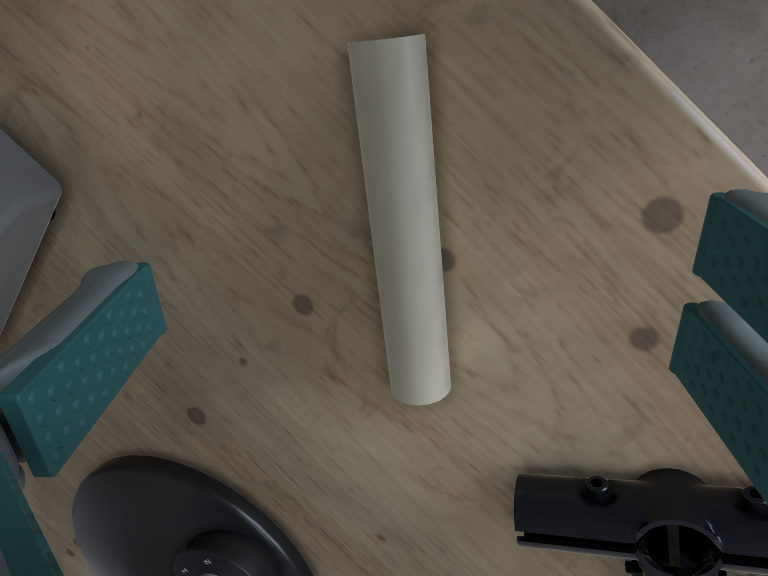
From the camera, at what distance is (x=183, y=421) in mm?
357

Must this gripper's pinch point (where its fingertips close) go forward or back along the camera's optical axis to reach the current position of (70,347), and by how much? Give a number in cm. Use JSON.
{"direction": "back", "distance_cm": 3.0}

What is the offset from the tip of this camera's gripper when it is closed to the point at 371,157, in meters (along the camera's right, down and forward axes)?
(-0.012, -0.049, 0.080)

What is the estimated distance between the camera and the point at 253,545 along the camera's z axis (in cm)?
35.5

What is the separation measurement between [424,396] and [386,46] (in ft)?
0.470

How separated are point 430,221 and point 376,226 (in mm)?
21

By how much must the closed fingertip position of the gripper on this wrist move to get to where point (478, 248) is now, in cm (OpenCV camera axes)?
(3.3, -1.7, 11.0)

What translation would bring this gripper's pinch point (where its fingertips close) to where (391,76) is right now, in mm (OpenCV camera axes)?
(-5, -74, 65)

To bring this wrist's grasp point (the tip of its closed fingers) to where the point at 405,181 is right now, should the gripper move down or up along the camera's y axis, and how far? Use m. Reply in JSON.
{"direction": "up", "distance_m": 0.040}

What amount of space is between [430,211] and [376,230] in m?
0.023

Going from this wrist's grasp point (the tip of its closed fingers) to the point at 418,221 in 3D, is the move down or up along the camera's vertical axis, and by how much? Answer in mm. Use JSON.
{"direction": "up", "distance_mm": 26}

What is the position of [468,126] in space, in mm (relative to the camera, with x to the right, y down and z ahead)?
(33, -63, 220)

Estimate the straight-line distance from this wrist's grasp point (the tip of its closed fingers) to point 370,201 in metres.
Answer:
0.098

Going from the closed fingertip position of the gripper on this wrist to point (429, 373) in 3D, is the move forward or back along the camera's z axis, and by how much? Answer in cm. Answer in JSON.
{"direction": "forward", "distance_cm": 11.6}

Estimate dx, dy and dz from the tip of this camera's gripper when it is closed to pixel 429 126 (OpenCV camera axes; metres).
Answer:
(0.010, -0.061, 0.080)

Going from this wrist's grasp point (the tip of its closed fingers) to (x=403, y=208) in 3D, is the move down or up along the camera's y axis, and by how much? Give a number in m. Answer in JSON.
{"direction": "up", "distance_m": 0.031}

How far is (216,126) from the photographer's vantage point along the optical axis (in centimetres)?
25.8

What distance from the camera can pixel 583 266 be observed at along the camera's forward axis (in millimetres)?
228

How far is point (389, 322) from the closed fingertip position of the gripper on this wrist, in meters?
0.111

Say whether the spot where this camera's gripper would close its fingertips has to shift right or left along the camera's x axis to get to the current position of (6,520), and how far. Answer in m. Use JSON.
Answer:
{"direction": "left", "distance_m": 0.052}
